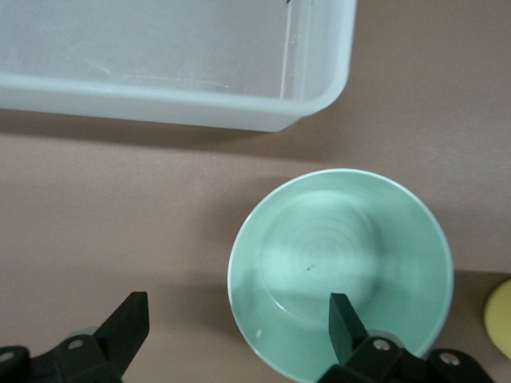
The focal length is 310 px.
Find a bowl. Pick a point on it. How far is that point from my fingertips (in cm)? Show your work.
Where the fingertips would meet: pixel (238, 311), depth ≈ 16.4 cm
Bowl: pixel (338, 230), depth ≈ 20.8 cm
Forward = object depth - fingertip depth = 20.8 - 16.4 = 4.4 cm
Right of the fingertips ≈ 6.4 cm
Down from the fingertips ≈ -3.8 cm
Straight-line distance = sqrt(forward^2 + right^2 + down^2) = sqrt(4.4^2 + 6.4^2 + (-3.8)^2) = 8.6 cm
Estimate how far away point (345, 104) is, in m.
0.205
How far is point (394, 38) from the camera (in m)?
0.203
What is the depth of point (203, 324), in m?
0.211
